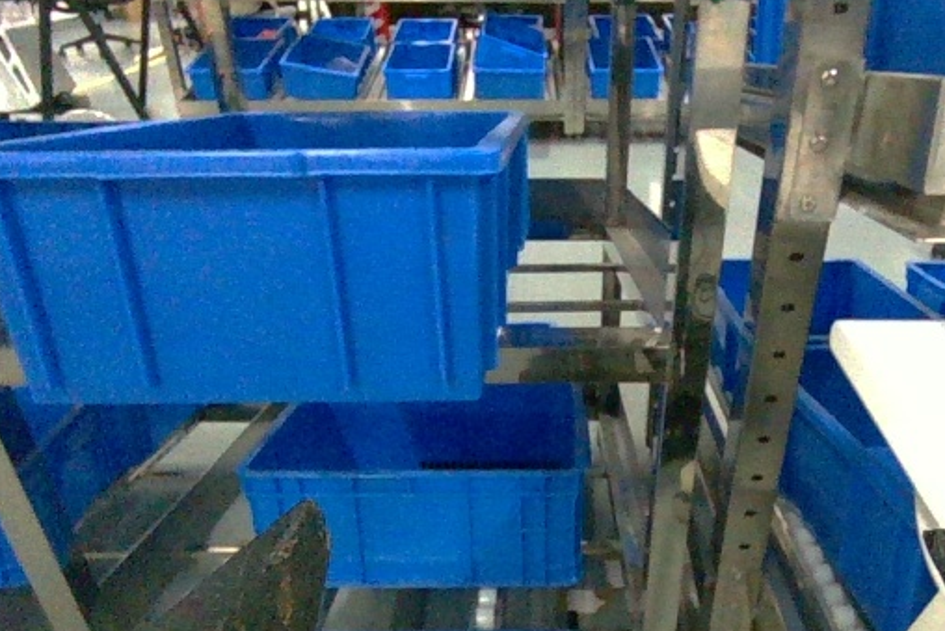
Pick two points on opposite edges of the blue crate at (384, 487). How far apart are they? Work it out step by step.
Physical span ≈ 40.4 cm
Opposite edges: (244, 490), (583, 484)
Span in pixels = √((583 − 244)² + (490 − 484)²) = 339 px
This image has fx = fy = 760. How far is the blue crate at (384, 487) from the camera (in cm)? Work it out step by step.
Depth = focal length × physical span ÷ span in pixels = 760 × 40.4 ÷ 339 = 90.6 cm
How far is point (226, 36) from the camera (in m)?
1.170
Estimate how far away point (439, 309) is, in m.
0.490
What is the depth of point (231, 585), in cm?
8.1
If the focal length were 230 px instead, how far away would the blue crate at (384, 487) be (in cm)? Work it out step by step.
Depth = focal length × physical span ÷ span in pixels = 230 × 40.4 ÷ 339 = 27.4 cm
